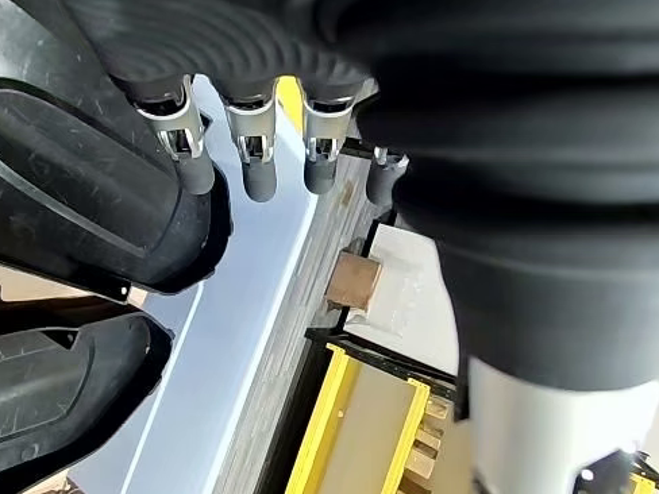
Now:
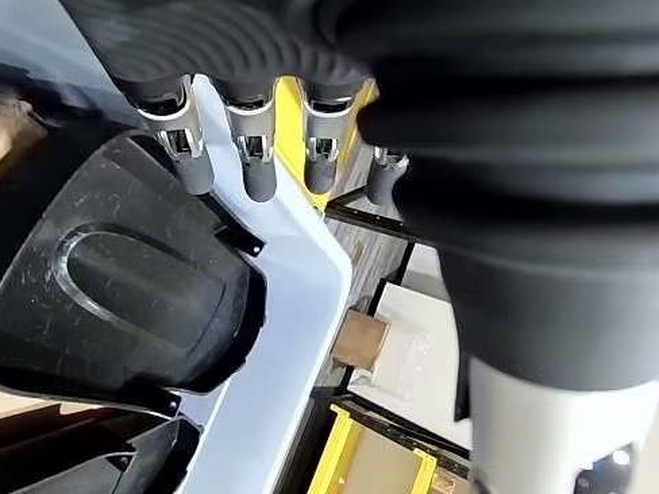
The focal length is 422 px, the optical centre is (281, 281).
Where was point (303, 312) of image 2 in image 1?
[271, 218]
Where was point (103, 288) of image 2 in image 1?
[26, 160]
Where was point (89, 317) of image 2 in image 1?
[14, 192]
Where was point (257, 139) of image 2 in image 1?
on the gripper
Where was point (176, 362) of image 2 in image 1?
[133, 261]
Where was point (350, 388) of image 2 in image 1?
[346, 327]
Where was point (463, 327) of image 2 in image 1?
on the gripper
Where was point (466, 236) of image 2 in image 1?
on the gripper
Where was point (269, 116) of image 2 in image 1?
on the gripper
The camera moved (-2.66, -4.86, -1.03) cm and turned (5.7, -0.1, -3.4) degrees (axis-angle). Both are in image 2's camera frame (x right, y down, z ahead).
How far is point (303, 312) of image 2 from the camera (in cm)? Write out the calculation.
Same point in image 1: (271, 218)
Lens distortion: small
Corrected for the turn = (271, 218) rotated by (-5.7, 0.1, 3.4) degrees = (274, 260)
Parallax in y = 260 − 312 = -52 px
Pixels from centre = 260 − 281 = -21 px
Depth = (focal length × move down − pixels from centre × move ahead) / parallax = (422 × (-4.86) − (-21) × (-1.03)) / (-52) = (-2050.92 − 21.63) / (-52) = -2072.55 / (-52) = 39.9 cm
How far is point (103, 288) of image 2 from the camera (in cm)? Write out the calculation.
Same point in image 1: (26, 160)
Lens distortion: small
Corrected for the turn = (26, 160) rotated by (-5.7, 0.1, 3.4) degrees = (39, 190)
Parallax in y = 190 − 288 = -98 px
Pixels from centre = 190 − 281 = -91 px
Depth = (focal length × move down − pixels from centre × move ahead) / parallax = (422 × (-4.86) − (-91) × (-1.03)) / (-98) = (-2050.92 − 93.73) / (-98) = -2144.65 / (-98) = 21.9 cm
